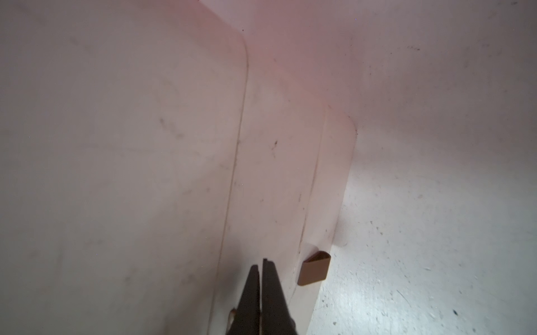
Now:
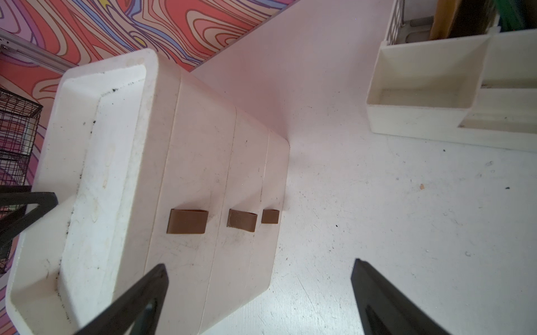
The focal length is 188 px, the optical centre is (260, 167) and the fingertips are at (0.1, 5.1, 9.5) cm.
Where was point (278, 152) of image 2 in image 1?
[338, 151]
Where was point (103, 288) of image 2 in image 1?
out of view
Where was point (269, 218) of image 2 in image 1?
[312, 276]
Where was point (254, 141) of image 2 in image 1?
[294, 135]
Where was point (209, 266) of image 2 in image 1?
out of view
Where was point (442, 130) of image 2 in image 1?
out of view
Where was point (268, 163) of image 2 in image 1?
[319, 178]
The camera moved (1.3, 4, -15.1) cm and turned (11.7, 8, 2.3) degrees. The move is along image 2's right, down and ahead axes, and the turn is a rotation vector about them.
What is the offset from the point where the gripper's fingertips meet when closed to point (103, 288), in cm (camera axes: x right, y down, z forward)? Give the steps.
Same point in image 1: out of view, so can't triangulate
Depth ~ 13.6 cm
Right of the camera ~ -11.4 cm
Down from the camera ~ 8.2 cm
From the fingertips = (right, down, depth) - fingertips = (-11.4, 8.2, 13.6) - (0.1, 5.1, 9.5) = (-11.5, 3.1, 4.1) cm
Between the fingers? no
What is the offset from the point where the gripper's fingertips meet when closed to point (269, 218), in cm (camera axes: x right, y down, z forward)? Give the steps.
Same point in image 1: (312, 276)
Lens distortion: small
Without the rotation = (312, 276) rotated by (-11.7, -8, -2.3) degrees = (296, 328)
Parallax in y = 328 - 218 = 110 px
Pixels from centre = 328 - 167 = 161 px
Depth = (focal length * move down - pixels from centre * move ahead) / parallax = (188 * 4 - 161 * (-15.1)) / 110 = (752 - (-2431.1)) / 110 = 3183.1 / 110 = 28.9 cm
Right of the camera ~ 1.4 cm
Down from the camera ~ 7.4 cm
From the fingertips = (right, down, depth) - fingertips = (1.4, 7.4, 28.9) - (0.1, 5.1, 9.5) = (1.3, 2.3, 19.4) cm
Between the fingers? no
